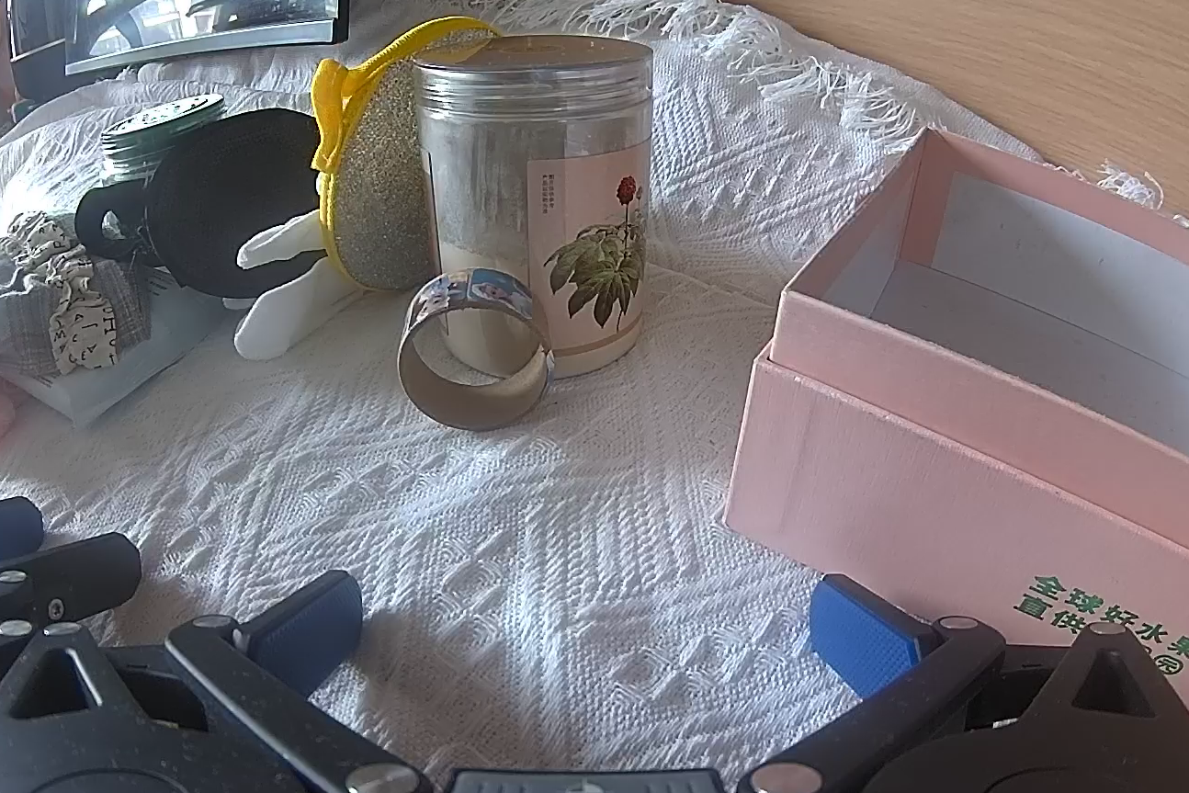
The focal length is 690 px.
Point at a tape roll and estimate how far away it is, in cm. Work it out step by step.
Location: (461, 405)
Edge pixels: (457, 271), (488, 428)
Size in pixels = sqrt((488 - 457)^2 + (428 - 271)^2) = 160 px
True size: about 4.6 cm
Depth = focal length * true size / size in pixels = 690 * 4.6 / 160 = 19.8 cm
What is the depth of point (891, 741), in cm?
6.1
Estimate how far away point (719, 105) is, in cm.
30.7
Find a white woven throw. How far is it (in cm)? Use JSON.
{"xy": [568, 608], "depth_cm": 15.1}
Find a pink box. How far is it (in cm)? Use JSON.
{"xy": [1027, 405], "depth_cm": 10.6}
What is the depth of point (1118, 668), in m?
0.066
